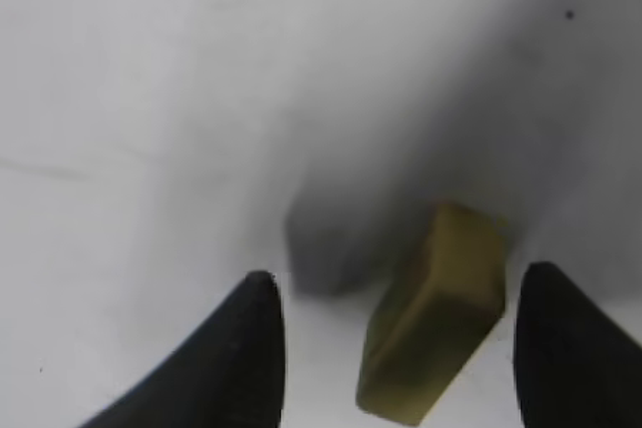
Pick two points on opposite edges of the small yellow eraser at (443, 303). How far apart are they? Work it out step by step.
Real span ≈ 3.9 cm
Edges: (378, 415), (493, 219)
Span in pixels = sqrt((493 - 378)^2 + (415 - 219)^2) = 227 px
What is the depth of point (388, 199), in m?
0.12
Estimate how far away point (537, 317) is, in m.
0.10
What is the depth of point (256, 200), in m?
0.12
